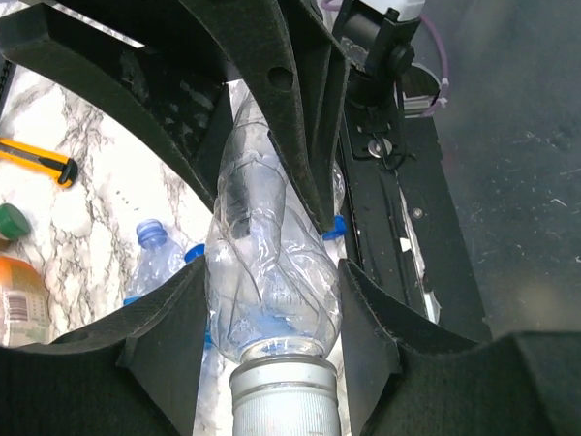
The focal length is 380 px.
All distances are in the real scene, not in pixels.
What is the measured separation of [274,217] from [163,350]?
0.063 metres

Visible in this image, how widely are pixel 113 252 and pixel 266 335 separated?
0.392m

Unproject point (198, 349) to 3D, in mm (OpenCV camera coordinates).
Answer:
(-30, 43, 125)

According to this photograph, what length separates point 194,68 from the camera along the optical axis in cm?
16.2

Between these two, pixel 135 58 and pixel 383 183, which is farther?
pixel 383 183

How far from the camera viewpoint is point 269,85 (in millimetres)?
121

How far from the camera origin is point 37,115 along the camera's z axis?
20.77 inches

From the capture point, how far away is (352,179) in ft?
1.559

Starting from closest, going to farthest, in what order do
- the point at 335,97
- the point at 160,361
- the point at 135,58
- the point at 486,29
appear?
the point at 160,361 < the point at 135,58 < the point at 335,97 < the point at 486,29

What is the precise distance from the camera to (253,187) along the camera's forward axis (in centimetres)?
14.5

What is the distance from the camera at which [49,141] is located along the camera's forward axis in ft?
1.673

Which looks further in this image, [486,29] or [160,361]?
[486,29]

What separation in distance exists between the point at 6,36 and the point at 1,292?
0.351 m

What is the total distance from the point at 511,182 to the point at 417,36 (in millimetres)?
263

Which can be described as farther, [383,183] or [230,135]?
[383,183]

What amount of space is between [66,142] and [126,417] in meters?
0.533

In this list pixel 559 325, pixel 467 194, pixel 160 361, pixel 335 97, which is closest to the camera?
pixel 160 361

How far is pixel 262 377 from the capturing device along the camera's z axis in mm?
102

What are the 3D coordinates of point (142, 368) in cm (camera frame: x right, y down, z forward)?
(-3.1, 3.1, 7.8)

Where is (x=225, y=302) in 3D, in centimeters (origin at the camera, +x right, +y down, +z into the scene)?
(-2.1, 2.8, 12.4)

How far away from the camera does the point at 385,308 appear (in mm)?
94

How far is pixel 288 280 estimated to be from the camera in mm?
122

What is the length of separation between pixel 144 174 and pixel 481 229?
1.383 feet
